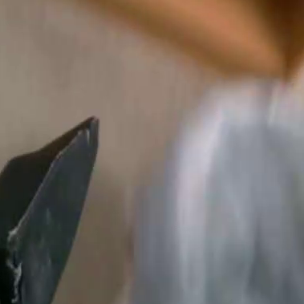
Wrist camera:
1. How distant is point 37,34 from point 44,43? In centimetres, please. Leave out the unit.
1.1
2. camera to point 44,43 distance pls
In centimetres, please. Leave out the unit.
46.5
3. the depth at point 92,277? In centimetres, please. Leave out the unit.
40.0
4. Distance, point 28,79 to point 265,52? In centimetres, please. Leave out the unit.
28.9
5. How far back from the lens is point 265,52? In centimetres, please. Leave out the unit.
49.8
